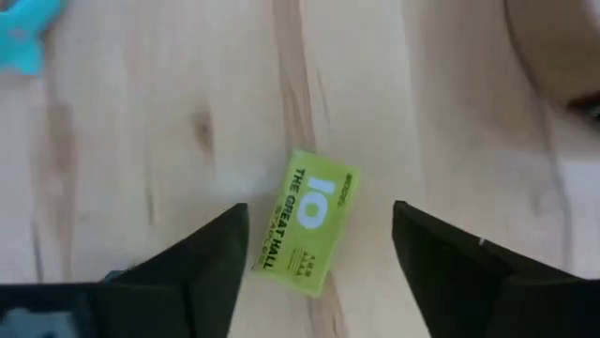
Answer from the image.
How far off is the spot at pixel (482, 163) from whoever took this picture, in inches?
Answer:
About 4.6 in from the camera.
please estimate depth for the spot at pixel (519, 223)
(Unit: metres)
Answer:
About 0.115 m from the camera.
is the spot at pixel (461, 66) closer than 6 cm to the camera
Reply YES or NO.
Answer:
NO.
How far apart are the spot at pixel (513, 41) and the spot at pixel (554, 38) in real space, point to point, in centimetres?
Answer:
That's roughly 1.3 cm.
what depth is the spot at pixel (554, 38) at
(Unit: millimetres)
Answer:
Maybe 108 mm.
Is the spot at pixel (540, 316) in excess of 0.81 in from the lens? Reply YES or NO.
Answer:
YES.
